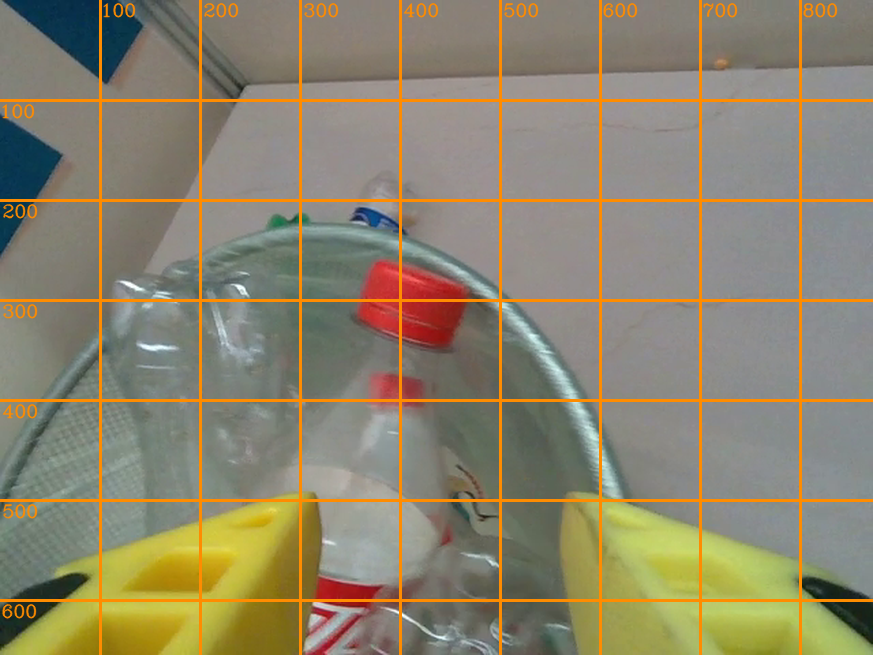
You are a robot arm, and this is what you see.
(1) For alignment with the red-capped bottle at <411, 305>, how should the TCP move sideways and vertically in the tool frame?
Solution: Left: 8 millimeters, up: 13 millimeters
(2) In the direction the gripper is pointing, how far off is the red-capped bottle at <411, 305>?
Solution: 62 millimeters
